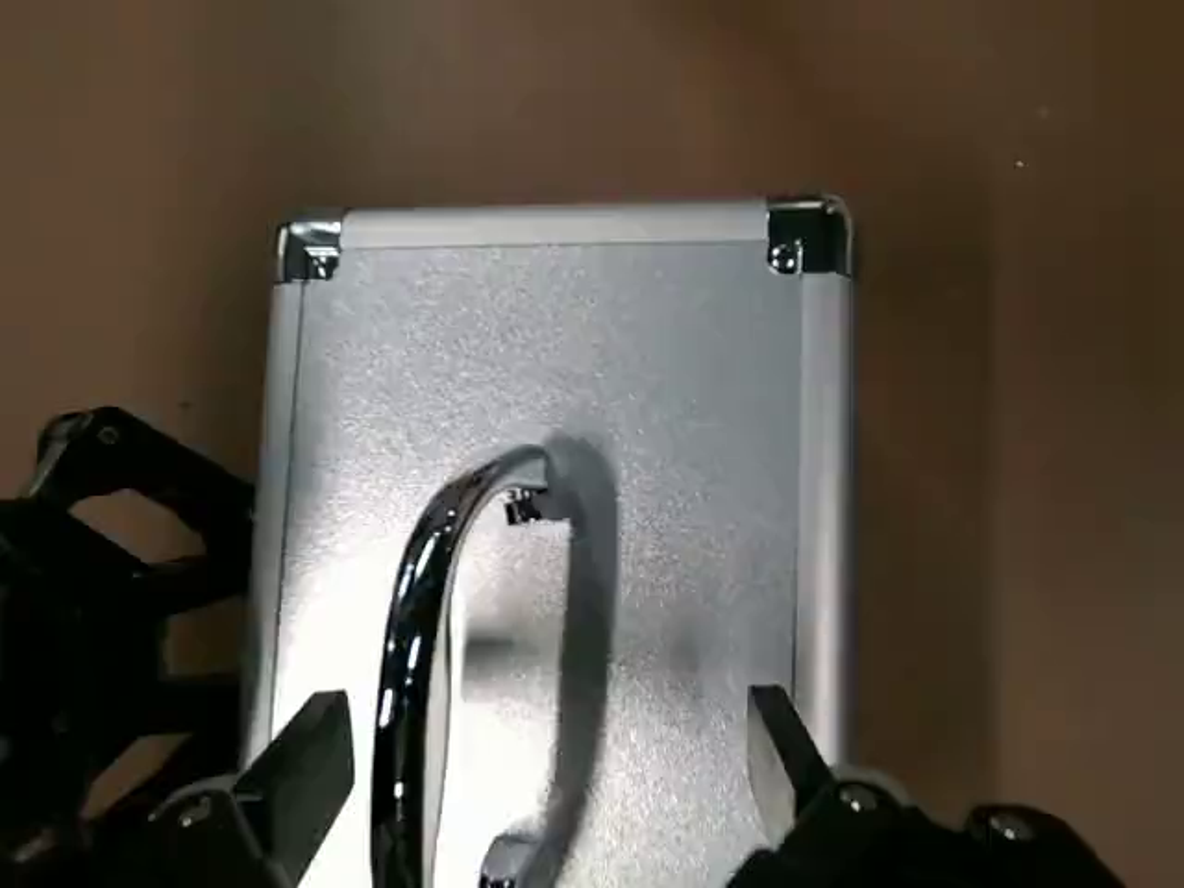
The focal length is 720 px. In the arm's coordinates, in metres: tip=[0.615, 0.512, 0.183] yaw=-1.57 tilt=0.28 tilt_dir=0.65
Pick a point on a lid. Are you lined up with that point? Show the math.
Lid: at (557, 520)
Going straight down, the gripper lands at: (572, 680)
Error right in the image: about -0.004 m
Error up in the image: about 0.039 m
Image right, in the arm's axes = (cos(yaw), sin(yaw)) = (cos(-1.57), sin(-1.57)) = (0.001, -1.000)
Image up, in the arm's axes = (-sin(yaw), cos(yaw)) = (1.000, 0.001)
Move = error right * image right + error up * image up = -0.004 * (0.001, -1.000) + 0.039 * (1.000, 0.001) = (0.039, 0.004) m
New position = tip + move = (0.615, 0.512) + (0.039, 0.004) = (0.654, 0.516) m
Length of the move = sqrt(0.039^2 + 0.004^2) = 0.039 m
Lined up (within 0.02 m)? 0.039 >= 0.02, so no
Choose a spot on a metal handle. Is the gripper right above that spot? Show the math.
Metal handle: at (426, 648)
Going straight down, the gripper lands at: (572, 680)
Error right in the image: about -0.018 m
Error up in the image: about 0.015 m
Image right, in the arm's axes = (cos(yaw), sin(yaw)) = (cos(-1.57), sin(-1.57)) = (0.001, -1.000)
Image up, in the arm's axes = (-sin(yaw), cos(yaw)) = (1.000, 0.001)
Move = error right * image right + error up * image up = -0.018 * (0.001, -1.000) + 0.015 * (1.000, 0.001) = (0.015, 0.018) m
New position = tip + move = (0.615, 0.512) + (0.015, 0.018) = (0.630, 0.530) m
Length of the move = sqrt(0.015^2 + 0.018^2) = 0.023 m
Lined up (within 0.02 m)? 0.023 >= 0.02, so no
